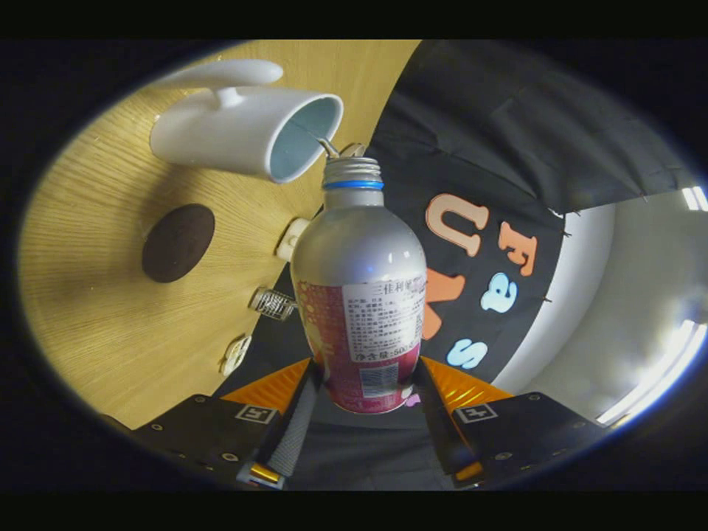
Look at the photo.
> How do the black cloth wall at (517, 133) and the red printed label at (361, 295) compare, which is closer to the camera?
The red printed label
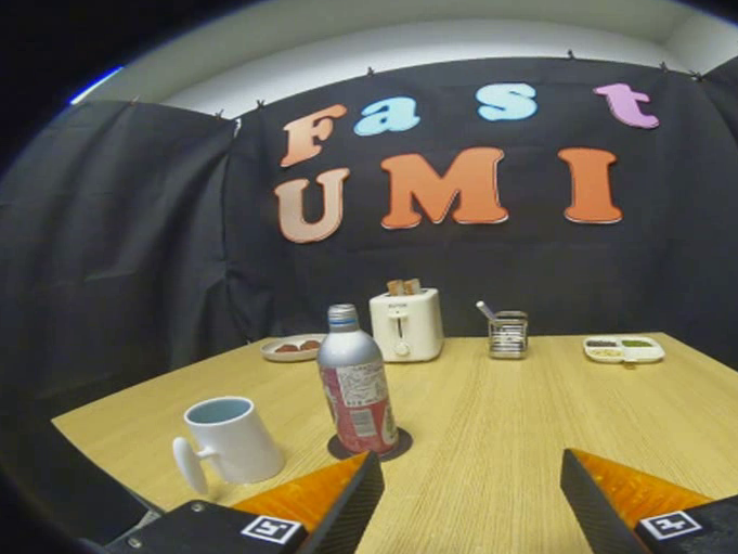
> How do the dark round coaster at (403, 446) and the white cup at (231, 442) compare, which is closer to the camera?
The white cup
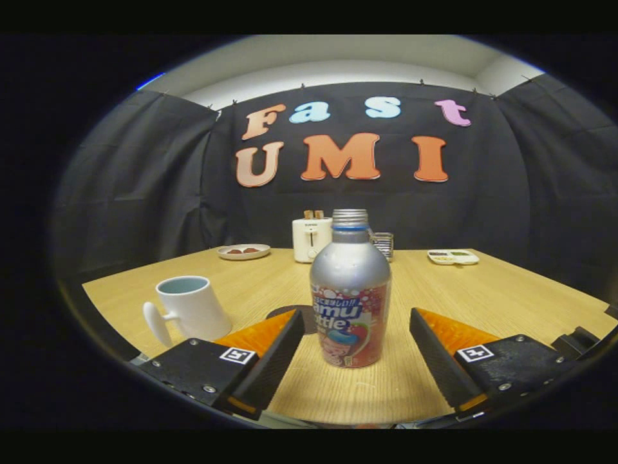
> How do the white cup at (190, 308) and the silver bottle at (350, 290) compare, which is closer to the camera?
The silver bottle
